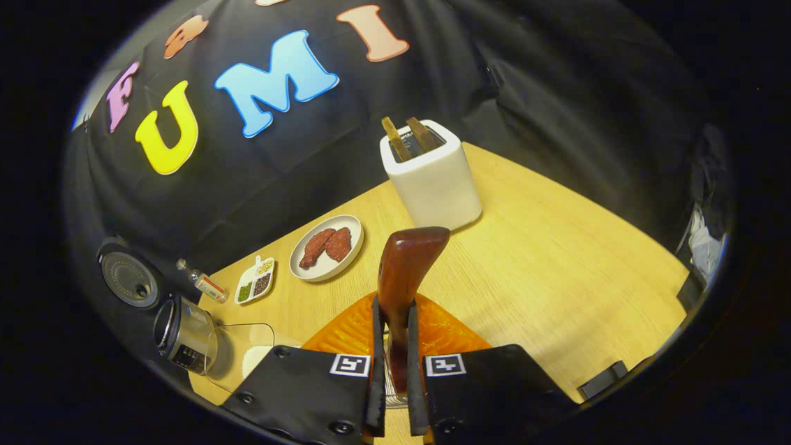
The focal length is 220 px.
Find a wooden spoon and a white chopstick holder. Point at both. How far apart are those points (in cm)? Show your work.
Wooden spoon: at (405, 279), depth ≈ 10.2 cm
White chopstick holder: at (433, 177), depth ≈ 30.8 cm
Gap across the image ≈ 9.2 cm
Depth gap = 30.8 - 10.2 = 20.6 cm
Total distance = √(gap across the image² + depth gap²) = √(9.2² + 20.6²) = 22.6 cm
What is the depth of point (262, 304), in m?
0.429
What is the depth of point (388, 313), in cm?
11.0
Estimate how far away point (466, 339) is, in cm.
8.3
